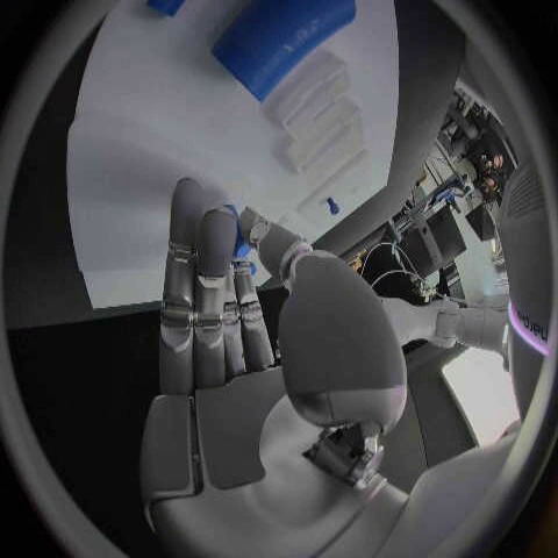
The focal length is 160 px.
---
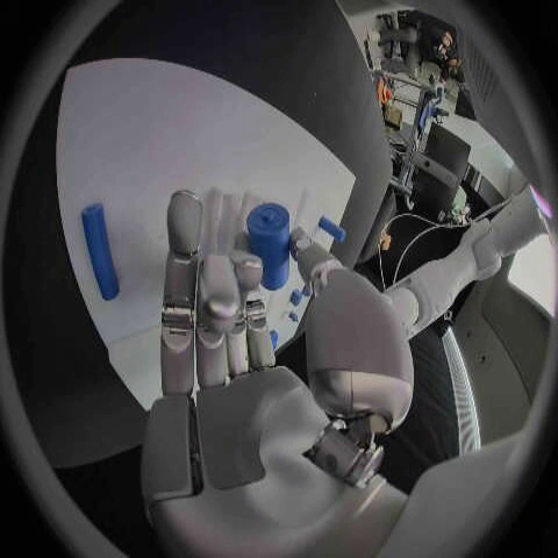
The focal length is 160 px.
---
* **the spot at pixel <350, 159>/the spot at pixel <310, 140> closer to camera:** The spot at pixel <310, 140>.
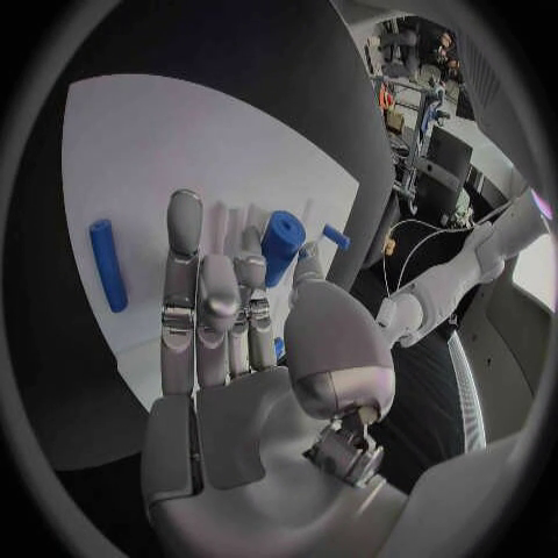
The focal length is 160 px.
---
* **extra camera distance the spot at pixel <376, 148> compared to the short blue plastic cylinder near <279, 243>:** 5 in.
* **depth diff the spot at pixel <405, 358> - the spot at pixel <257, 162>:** 44 in.
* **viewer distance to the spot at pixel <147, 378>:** 5 in.
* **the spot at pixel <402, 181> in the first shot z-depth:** 11 in.
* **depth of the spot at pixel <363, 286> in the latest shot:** 97 in.
